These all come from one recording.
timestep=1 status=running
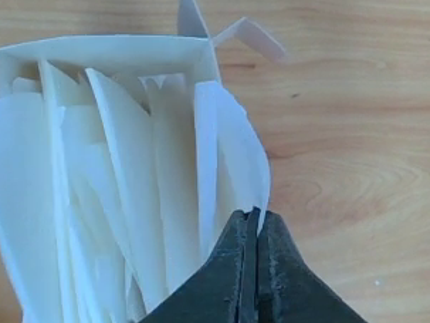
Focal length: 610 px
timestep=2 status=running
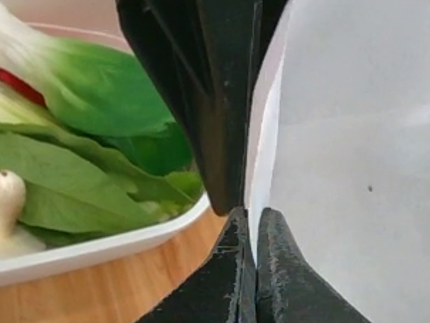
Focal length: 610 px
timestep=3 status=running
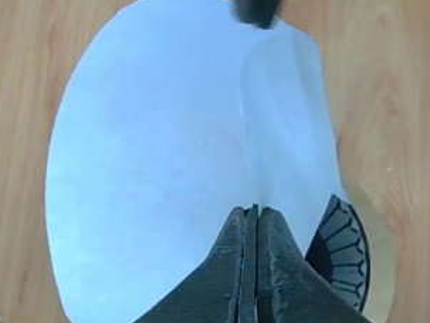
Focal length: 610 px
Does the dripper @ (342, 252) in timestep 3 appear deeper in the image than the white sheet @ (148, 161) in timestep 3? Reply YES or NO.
YES

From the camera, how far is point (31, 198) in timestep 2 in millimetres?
~490 mm

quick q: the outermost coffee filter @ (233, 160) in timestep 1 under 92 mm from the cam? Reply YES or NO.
NO

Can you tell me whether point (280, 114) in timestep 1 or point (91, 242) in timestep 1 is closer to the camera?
Point (91, 242) in timestep 1

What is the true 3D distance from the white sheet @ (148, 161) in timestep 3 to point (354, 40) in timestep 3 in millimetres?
~334 mm

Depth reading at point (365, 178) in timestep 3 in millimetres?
~454 mm

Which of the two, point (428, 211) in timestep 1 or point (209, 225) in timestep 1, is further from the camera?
Point (428, 211) in timestep 1

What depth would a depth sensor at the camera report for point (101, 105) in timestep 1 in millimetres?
~170 mm

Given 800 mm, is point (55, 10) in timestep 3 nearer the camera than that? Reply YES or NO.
YES

